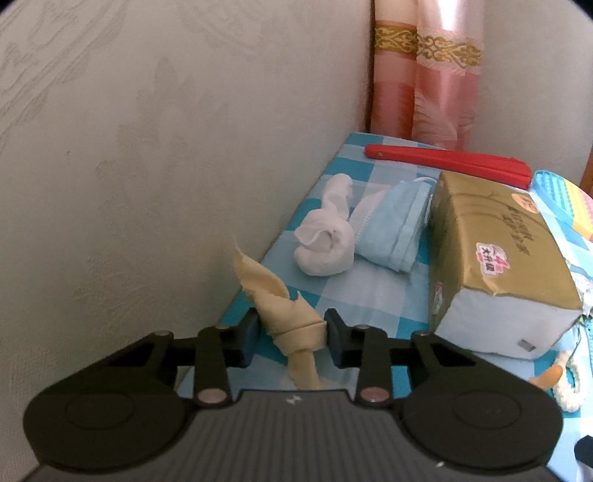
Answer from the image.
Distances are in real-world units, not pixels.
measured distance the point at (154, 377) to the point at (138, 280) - 5.3 centimetres
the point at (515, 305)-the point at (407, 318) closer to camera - the point at (515, 305)
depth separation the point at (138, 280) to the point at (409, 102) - 37.6 centimetres
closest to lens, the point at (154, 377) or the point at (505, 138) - the point at (154, 377)
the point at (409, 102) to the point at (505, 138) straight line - 70.5 centimetres
